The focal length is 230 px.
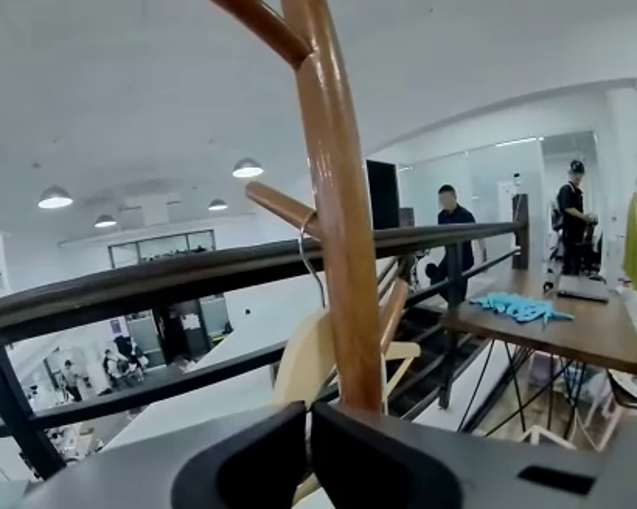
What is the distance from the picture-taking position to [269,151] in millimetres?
5013

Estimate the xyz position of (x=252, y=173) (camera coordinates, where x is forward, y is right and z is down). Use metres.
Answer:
(3.955, -1.128, -1.441)

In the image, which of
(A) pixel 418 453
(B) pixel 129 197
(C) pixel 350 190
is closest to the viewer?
(A) pixel 418 453

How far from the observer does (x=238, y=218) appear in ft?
22.719

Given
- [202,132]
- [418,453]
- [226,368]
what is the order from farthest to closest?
[202,132]
[226,368]
[418,453]

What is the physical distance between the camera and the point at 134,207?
485.6 cm

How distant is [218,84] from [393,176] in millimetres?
3407

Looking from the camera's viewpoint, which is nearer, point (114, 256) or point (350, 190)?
point (350, 190)

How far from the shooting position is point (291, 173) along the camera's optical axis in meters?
5.386

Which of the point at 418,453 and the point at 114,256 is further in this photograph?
the point at 114,256

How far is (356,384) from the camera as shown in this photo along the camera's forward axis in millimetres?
135

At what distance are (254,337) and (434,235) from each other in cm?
174.8

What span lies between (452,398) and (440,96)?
3.048 m

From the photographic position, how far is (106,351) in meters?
4.260

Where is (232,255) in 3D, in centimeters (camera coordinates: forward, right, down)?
(41.8, -15.9, -0.1)

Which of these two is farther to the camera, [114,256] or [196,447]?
[114,256]

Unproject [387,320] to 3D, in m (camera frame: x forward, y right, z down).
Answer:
(0.184, 0.057, 0.053)

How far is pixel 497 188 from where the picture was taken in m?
3.623

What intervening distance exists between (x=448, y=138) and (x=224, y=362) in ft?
14.956

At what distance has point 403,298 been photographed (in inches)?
7.96

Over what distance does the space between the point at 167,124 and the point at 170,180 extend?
6.986 feet

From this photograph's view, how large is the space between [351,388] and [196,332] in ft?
23.054

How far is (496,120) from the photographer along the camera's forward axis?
2.863m
